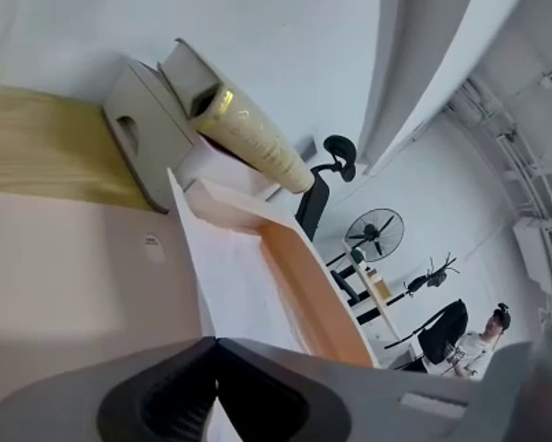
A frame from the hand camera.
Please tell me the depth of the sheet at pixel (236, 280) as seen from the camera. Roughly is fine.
210 mm
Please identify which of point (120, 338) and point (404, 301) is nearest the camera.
point (120, 338)
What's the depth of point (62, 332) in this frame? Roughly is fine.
64 mm
